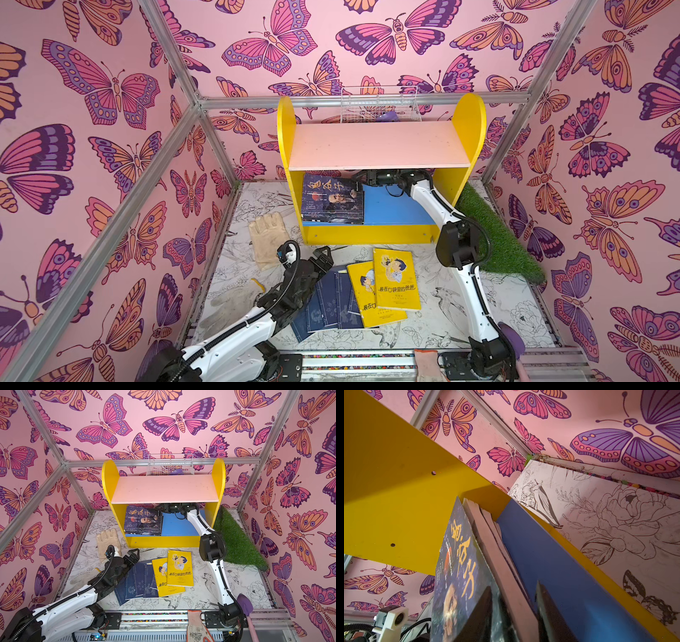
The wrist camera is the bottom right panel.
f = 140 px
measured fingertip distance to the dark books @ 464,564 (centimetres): 6.8
